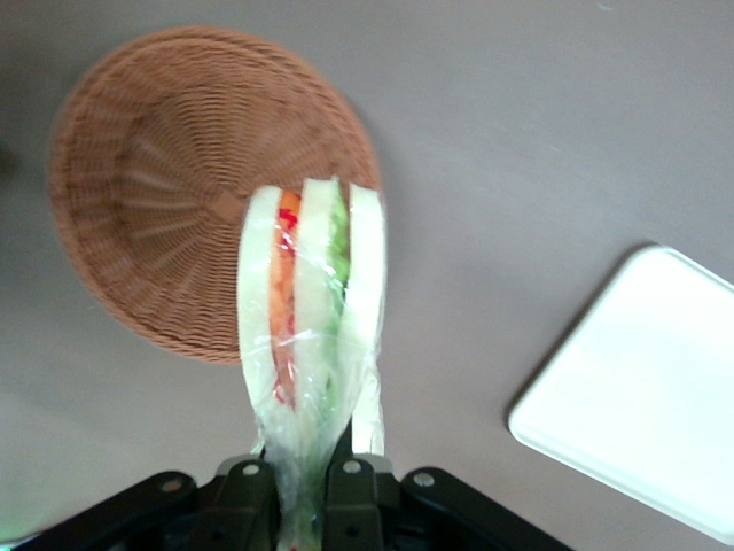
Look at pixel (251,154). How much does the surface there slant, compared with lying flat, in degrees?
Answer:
2
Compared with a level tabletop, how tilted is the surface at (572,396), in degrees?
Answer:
1
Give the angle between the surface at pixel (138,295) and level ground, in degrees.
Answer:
57
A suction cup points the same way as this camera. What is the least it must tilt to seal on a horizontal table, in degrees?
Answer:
18
